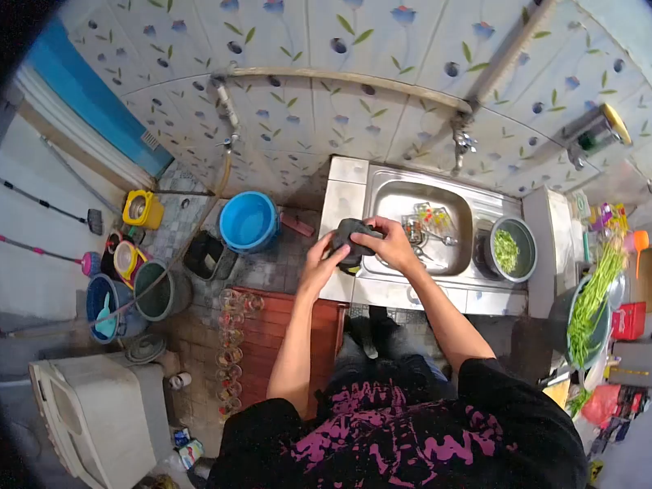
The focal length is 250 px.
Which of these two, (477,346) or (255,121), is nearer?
(477,346)

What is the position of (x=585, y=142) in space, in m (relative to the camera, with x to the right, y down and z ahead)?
(0.655, -0.283, 0.335)

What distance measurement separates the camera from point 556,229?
0.612m

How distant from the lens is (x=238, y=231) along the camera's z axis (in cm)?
136.4

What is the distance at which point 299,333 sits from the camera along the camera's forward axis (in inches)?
17.42

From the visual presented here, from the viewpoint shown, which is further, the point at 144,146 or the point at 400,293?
the point at 144,146

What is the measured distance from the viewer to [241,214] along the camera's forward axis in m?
1.311

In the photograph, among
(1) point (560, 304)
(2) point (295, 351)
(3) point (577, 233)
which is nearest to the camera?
(2) point (295, 351)

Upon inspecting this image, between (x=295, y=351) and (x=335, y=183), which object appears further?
(x=335, y=183)

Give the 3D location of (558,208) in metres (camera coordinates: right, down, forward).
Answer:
(0.863, -0.149, 0.627)

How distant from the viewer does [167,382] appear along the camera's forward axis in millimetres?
1164

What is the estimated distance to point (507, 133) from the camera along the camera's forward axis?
50.4 centimetres

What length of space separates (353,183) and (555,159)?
706 mm

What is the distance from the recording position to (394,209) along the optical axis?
0.893 meters

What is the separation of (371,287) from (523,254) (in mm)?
589

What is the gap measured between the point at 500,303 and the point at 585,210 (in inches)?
28.93

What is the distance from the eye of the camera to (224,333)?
30.24 inches

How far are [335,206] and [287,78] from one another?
0.433 m

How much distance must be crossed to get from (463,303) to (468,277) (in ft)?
0.324

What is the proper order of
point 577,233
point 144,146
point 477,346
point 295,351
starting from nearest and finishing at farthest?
point 477,346
point 295,351
point 577,233
point 144,146

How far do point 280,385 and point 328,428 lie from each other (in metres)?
0.131

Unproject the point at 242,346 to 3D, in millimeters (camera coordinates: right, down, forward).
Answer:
(-304, 355, 805)

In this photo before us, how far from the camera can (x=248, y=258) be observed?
4.825 ft
